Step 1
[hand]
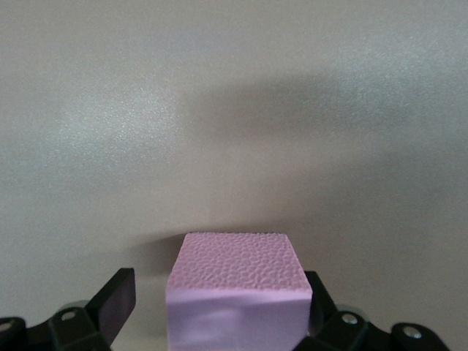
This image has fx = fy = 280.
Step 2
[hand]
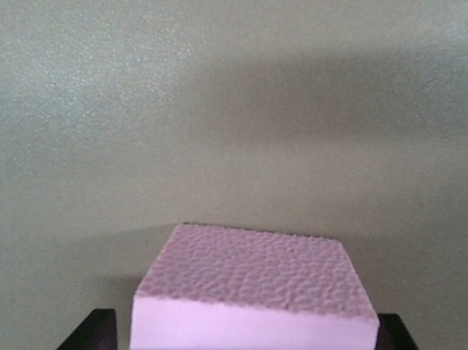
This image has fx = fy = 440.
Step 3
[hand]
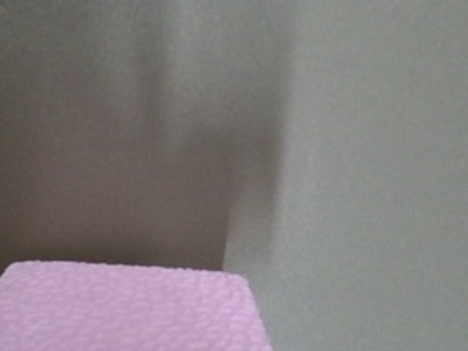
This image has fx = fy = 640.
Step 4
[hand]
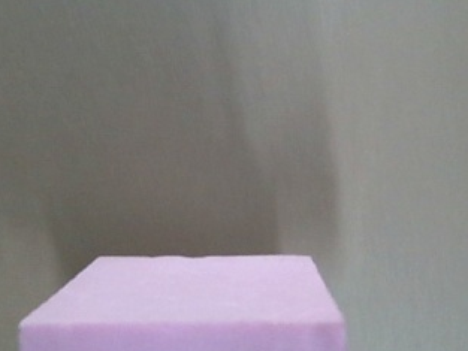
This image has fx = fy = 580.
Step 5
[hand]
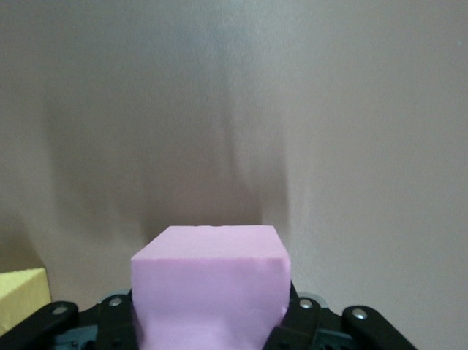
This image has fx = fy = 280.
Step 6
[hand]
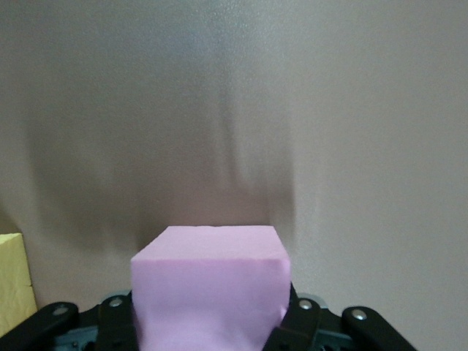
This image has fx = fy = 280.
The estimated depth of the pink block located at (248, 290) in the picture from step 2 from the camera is 11.5 cm.
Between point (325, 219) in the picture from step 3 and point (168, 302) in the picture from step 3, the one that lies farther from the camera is point (325, 219) in the picture from step 3.
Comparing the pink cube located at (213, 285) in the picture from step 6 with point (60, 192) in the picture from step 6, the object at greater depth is point (60, 192) in the picture from step 6.
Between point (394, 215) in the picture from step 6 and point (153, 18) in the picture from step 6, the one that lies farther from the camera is point (394, 215) in the picture from step 6.
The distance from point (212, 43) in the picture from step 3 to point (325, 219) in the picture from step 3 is 5.9 cm.
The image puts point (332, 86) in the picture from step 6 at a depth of 16.4 cm.
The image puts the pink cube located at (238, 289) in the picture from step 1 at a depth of 11.5 cm.
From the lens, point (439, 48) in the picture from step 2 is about 14.7 cm away.
